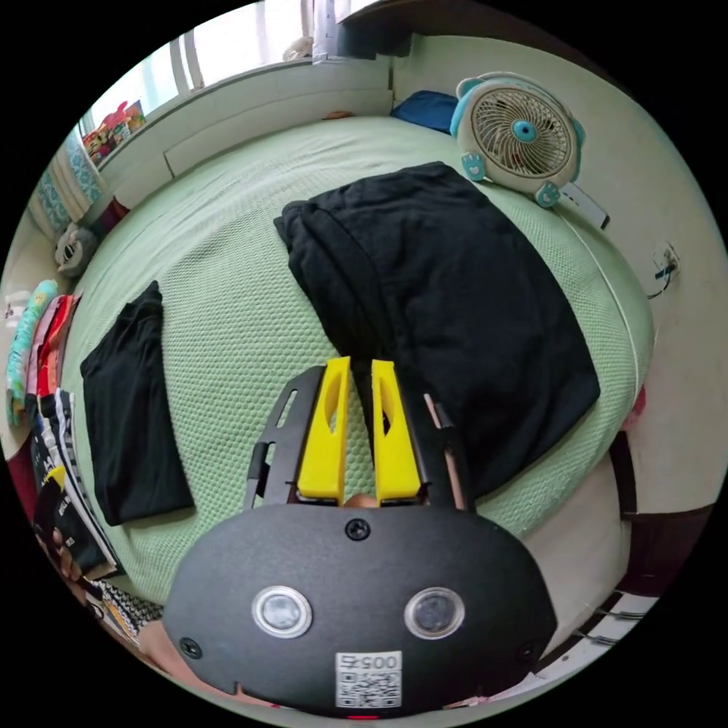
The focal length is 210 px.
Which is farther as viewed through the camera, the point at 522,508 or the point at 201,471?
the point at 201,471

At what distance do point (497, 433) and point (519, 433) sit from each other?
23 mm

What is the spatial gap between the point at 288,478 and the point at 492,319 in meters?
0.178

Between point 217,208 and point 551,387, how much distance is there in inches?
24.26

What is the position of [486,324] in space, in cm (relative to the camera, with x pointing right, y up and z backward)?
(9.7, 3.7, -15.3)

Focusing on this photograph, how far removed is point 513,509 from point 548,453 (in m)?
0.067

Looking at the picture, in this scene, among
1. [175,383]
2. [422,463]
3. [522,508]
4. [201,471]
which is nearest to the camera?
[422,463]

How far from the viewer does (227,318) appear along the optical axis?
211 mm

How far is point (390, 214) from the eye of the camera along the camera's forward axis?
0.186 meters

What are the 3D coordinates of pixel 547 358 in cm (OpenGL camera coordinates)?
(16.9, 1.1, -15.5)

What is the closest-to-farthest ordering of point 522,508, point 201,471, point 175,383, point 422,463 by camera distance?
point 422,463 → point 522,508 → point 201,471 → point 175,383

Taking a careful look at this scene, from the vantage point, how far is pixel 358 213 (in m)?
0.187

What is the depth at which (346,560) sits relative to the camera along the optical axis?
0.127 ft

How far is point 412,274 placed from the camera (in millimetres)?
166

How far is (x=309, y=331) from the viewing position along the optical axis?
7.83 inches

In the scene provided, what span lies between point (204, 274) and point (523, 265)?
0.415m

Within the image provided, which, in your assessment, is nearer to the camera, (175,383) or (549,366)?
(549,366)

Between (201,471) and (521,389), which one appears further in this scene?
(201,471)

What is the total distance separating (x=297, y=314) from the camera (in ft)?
0.671

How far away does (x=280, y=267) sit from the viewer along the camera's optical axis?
8.89 inches

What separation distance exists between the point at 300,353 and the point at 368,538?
173 mm

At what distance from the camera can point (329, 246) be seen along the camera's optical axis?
0.173 m

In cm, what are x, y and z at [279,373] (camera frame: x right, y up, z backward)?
(-8.1, -0.3, -19.0)
